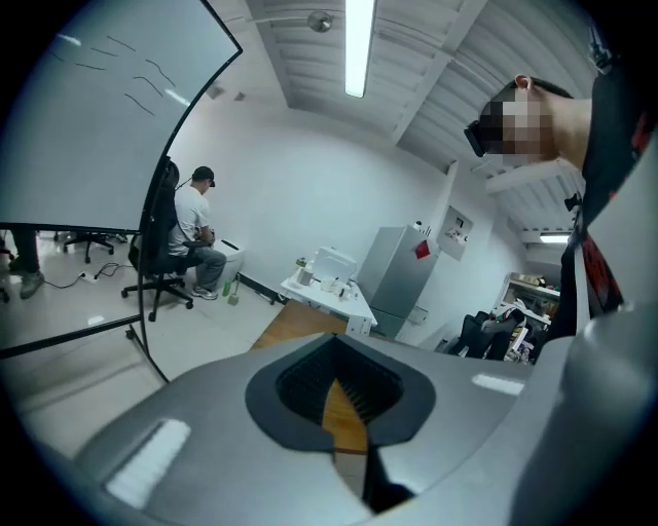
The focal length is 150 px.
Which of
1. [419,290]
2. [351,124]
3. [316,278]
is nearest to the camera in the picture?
[316,278]

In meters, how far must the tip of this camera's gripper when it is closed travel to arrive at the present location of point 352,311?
0.864

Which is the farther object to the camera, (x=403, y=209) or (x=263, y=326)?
(x=403, y=209)

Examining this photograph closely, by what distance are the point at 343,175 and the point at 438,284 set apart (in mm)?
1907

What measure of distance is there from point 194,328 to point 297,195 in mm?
1928

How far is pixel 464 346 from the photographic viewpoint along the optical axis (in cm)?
151.3

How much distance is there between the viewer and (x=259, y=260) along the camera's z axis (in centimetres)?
207.7

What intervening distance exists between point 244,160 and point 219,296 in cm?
198.7

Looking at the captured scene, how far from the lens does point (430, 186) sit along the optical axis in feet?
6.086

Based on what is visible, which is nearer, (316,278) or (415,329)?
(316,278)

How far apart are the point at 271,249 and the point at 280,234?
0.230 metres

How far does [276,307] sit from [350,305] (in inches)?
57.77

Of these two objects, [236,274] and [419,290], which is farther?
[236,274]

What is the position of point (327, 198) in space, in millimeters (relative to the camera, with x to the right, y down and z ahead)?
(-37, -821, 1938)

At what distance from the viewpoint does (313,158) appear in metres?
1.889

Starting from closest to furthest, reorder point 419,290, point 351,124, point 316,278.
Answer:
point 316,278 < point 419,290 < point 351,124

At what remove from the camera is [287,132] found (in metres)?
1.853

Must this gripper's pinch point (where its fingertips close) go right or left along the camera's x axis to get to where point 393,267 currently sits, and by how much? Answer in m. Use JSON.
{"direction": "right", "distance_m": 0.573}

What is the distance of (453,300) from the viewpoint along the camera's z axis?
5.940ft

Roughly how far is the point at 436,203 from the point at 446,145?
849 millimetres

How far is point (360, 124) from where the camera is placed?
5.926 feet

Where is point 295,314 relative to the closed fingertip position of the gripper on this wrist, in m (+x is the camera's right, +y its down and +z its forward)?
(-0.167, 0.191, 0.570)

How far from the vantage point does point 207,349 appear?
102.5cm

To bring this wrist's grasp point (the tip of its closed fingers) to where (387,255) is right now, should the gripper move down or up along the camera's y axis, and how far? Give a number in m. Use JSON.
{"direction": "up", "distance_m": 0.116}

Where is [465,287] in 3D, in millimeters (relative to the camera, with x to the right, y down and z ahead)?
(1921, 365, 1791)

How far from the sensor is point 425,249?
4.518ft

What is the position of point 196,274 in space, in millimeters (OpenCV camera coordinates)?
(-1631, 162, 1555)
